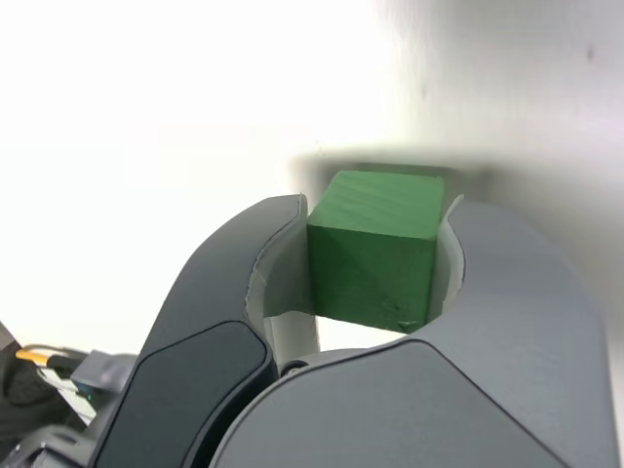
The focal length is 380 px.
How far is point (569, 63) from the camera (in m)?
0.113
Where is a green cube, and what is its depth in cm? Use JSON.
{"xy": [373, 223], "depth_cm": 11.0}
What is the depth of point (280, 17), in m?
0.129
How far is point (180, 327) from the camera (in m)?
0.075
